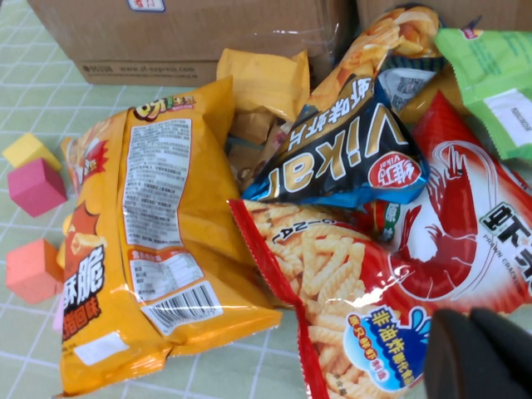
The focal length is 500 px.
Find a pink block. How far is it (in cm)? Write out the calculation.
Location: (36, 186)
Edge pixels: (24, 164), (47, 211)
Size in the image = sqrt((47 - 24)^2 + (211 - 164)^2) = 52 px
Real size: about 4.8 cm
Depth = focal length * real size / size in the image = 500 * 4.8 / 52 = 46.2 cm
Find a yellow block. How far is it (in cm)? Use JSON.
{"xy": [27, 149], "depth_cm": 49.2}
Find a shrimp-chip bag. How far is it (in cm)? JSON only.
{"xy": [161, 284], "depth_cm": 32.2}
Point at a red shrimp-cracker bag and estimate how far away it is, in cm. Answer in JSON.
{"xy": [364, 295], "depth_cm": 29.4}
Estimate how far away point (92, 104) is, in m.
0.56
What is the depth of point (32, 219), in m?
0.49
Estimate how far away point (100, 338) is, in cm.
33.0
